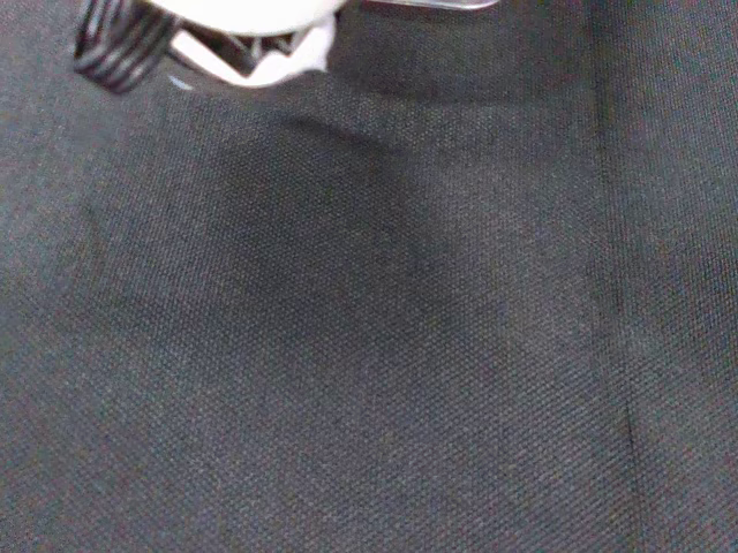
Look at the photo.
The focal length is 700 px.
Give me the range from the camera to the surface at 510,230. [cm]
12.2 cm

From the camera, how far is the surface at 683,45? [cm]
14.4 cm

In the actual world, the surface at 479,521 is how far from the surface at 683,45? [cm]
10.4 cm

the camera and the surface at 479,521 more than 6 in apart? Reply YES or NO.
NO

